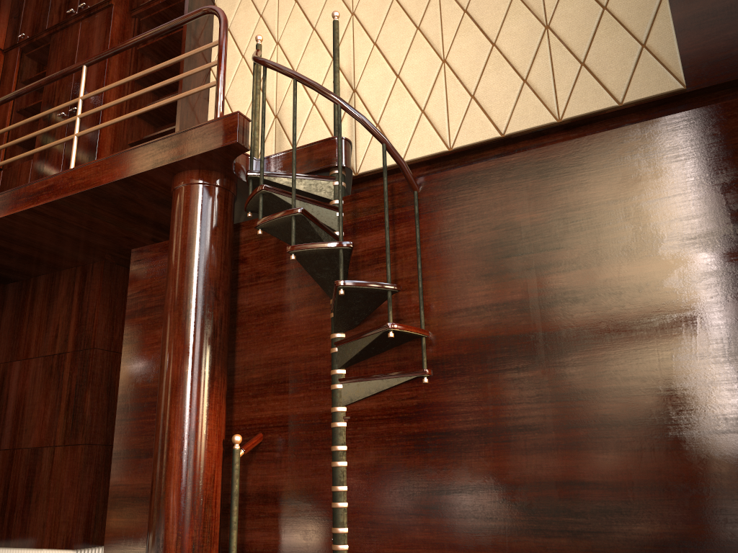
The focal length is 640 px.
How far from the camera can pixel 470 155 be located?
143 inches

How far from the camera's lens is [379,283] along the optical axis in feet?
8.58

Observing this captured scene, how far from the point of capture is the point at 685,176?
242 cm

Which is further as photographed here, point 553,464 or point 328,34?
point 328,34

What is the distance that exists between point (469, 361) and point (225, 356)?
45.1 inches

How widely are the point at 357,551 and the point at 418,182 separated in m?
1.63

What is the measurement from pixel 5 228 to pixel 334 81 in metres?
2.15

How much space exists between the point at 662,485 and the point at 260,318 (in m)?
1.91

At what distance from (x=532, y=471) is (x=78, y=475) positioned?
290cm

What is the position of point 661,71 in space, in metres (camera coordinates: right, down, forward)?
(1.44, -1.01, 3.14)

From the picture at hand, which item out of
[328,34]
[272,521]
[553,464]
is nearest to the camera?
[553,464]

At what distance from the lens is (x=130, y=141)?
4.58m

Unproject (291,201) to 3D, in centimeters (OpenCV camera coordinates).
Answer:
(-36, -34, 295)

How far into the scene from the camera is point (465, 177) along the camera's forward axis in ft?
9.38

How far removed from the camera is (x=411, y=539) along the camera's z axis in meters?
2.55

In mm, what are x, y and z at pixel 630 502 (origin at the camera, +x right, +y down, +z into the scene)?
(909, 786, 2223)

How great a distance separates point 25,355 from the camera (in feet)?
14.7

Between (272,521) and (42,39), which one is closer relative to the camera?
(272,521)

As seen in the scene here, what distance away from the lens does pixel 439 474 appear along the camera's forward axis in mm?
2563

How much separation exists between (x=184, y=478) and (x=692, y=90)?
2.95 m

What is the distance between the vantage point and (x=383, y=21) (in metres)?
4.08

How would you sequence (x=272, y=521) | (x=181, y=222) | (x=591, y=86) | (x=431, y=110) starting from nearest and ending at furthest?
(x=272, y=521) < (x=181, y=222) < (x=591, y=86) < (x=431, y=110)

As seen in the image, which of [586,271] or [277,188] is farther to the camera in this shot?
[277,188]
